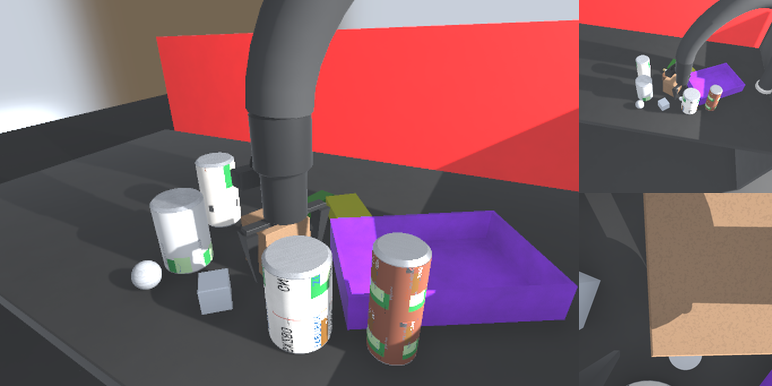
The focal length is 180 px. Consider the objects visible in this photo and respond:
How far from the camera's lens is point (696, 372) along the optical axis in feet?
0.474

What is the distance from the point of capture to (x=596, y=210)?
13.4 centimetres

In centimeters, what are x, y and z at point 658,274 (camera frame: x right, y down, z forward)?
(-0.5, -0.5, 5.9)

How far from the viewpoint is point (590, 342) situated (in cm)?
14.4

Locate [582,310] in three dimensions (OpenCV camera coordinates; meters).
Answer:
(-0.065, 0.015, 0.128)

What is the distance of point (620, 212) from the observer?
0.133m

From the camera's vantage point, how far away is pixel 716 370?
0.472ft

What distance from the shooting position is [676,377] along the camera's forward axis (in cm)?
14.5

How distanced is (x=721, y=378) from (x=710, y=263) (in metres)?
0.119

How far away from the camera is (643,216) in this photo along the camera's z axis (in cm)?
13.3

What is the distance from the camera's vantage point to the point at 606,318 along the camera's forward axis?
5.58 inches

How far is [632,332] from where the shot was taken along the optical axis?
0.467 ft

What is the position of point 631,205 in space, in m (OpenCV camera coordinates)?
(-0.031, -0.061, 0.132)
